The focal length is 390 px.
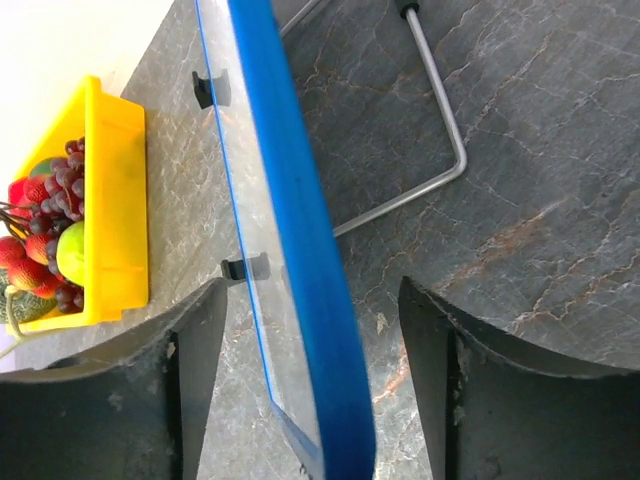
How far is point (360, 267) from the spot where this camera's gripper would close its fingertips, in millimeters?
75

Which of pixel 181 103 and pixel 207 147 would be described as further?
pixel 181 103

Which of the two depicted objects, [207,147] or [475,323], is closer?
[475,323]

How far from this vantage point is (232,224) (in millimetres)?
307

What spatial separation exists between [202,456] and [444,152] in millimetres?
298

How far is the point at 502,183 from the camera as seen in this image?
0.171 m

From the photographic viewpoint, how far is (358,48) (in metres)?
0.231

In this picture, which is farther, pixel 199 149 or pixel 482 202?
pixel 199 149

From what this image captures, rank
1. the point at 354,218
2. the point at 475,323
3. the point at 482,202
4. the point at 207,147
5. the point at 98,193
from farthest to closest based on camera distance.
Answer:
the point at 98,193, the point at 207,147, the point at 354,218, the point at 482,202, the point at 475,323

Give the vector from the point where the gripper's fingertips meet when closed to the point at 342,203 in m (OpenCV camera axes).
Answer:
(0.017, -0.040, 0.083)

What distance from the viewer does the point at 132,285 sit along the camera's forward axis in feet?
1.252

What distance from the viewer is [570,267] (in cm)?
15.1

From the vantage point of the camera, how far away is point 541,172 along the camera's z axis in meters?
0.160

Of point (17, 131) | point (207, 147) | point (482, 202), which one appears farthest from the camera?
point (17, 131)

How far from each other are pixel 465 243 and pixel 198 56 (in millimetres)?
305

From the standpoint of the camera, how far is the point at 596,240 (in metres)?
0.146

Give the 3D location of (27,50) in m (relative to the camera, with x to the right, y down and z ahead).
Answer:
(-0.322, -0.211, 0.429)

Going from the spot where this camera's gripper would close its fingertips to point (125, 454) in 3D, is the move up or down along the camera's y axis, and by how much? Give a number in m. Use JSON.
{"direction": "down", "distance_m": 0.022}

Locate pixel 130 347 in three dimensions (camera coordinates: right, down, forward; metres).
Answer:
(-0.041, 0.023, 0.085)

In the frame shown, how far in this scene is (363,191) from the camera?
0.728 feet

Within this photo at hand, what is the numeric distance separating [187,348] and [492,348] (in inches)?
2.96

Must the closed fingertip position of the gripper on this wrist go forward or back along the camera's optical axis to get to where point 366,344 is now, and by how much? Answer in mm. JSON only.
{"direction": "forward", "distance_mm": 65}

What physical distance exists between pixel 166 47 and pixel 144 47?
66 millimetres

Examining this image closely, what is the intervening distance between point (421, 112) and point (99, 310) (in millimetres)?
317

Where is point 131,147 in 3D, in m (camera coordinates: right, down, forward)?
(-0.195, -0.097, 0.406)

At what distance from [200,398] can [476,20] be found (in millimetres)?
199

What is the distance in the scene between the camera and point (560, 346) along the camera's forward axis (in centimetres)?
15.2
